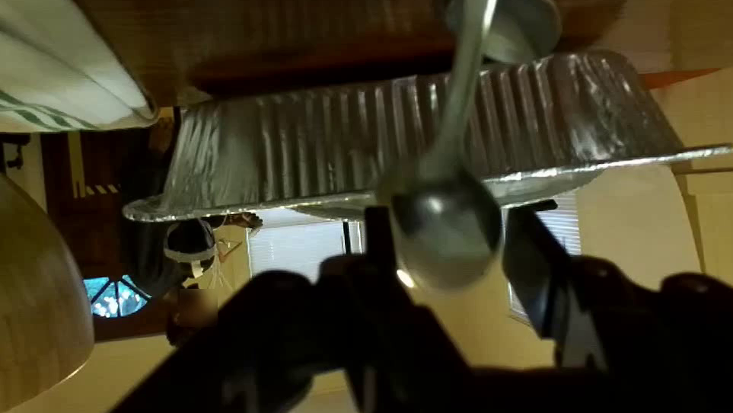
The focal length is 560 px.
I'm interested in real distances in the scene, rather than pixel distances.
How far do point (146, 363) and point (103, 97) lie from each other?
4597 mm

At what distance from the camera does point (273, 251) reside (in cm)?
453.0

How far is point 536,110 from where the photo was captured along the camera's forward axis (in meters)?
0.26

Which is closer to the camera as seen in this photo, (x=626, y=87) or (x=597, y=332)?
(x=597, y=332)

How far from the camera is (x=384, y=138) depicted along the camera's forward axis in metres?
0.27

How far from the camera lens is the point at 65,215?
12.175 ft

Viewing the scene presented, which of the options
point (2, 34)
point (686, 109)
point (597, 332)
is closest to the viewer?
point (597, 332)

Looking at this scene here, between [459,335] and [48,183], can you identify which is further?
[459,335]

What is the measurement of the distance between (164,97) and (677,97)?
2087 mm

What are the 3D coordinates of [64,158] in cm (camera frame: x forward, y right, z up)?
(355.5, -196.4, 31.0)

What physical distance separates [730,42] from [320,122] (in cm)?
26.2

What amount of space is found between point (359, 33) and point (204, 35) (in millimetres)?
68

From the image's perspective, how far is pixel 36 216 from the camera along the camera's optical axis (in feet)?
0.88

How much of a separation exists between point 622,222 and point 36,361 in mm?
2502

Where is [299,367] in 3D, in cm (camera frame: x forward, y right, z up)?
(11.9, -1.4, -3.4)

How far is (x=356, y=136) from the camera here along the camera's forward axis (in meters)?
0.27

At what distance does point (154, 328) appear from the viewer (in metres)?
4.41

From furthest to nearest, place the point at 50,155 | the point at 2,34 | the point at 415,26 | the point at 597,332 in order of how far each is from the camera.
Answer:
the point at 50,155, the point at 415,26, the point at 2,34, the point at 597,332

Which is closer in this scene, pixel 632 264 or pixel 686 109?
pixel 686 109

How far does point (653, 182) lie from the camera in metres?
2.19

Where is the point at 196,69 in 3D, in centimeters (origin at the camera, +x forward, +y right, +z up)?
(27.1, -8.4, 6.8)

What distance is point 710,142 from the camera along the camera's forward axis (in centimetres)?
188.0

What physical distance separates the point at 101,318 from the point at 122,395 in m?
0.62
